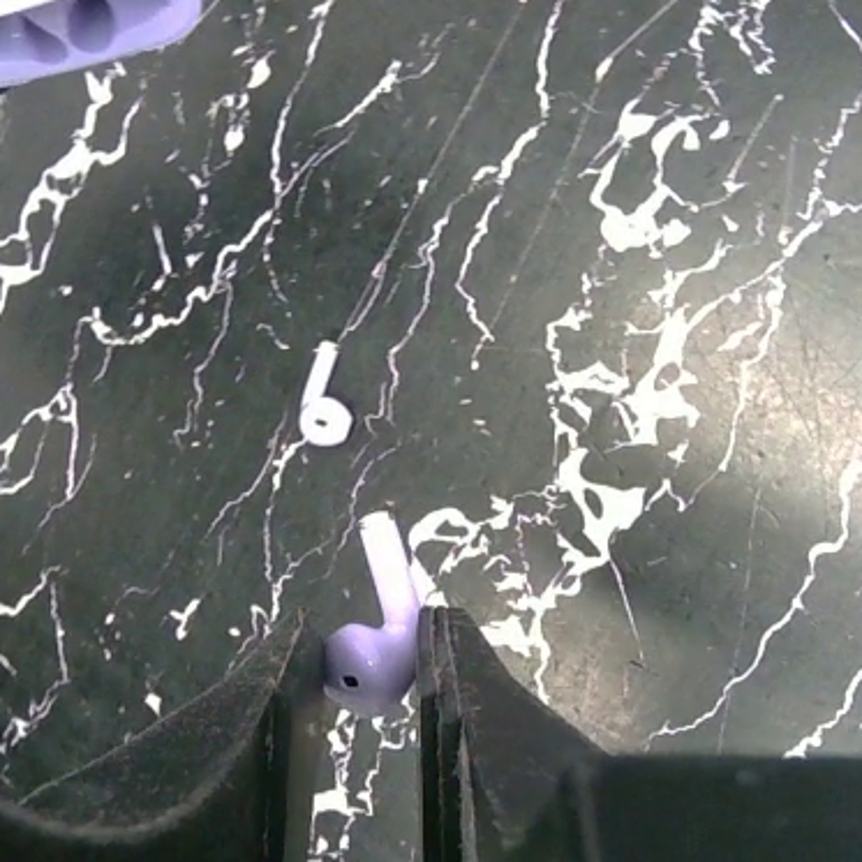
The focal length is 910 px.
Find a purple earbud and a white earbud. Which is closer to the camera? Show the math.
Purple earbud: pixel (370, 659), depth ~ 14.3 cm
White earbud: pixel (324, 424), depth ~ 28.9 cm
Comparison: 14.3 < 28.9
Closer to the camera: purple earbud
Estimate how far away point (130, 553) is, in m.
0.325
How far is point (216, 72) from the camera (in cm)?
30.3
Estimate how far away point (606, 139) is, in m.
0.268
